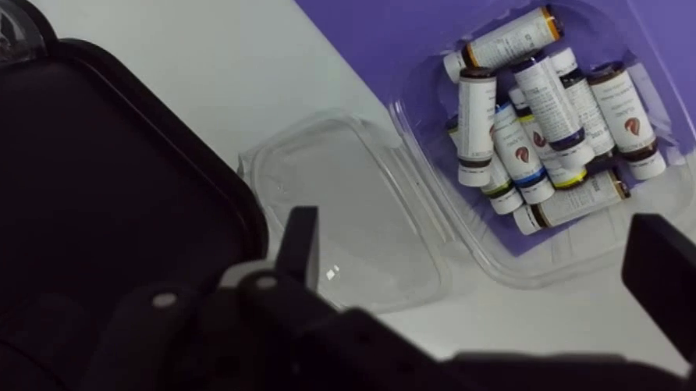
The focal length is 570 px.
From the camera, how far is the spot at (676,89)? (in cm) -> 36.6 centimetres
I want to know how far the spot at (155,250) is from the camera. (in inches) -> 16.7 inches
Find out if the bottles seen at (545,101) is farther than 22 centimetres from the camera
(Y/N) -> Y
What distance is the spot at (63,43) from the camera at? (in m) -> 0.494 metres
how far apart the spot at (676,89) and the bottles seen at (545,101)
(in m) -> 0.094 metres
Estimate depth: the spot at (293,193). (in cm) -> 49.3 centimetres
